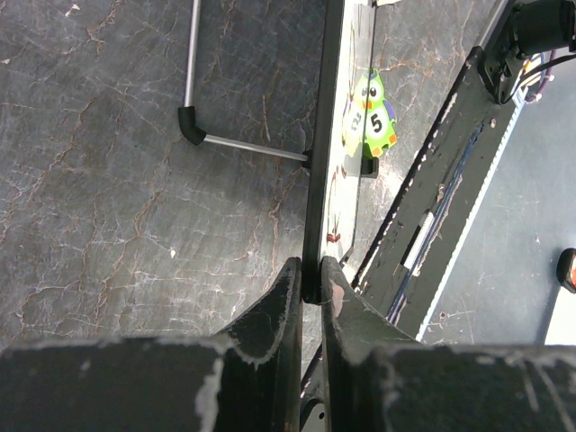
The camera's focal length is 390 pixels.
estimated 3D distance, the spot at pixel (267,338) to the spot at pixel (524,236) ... 59.2 cm
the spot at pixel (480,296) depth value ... 49.0 cm
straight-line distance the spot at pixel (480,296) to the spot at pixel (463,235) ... 9.7 cm
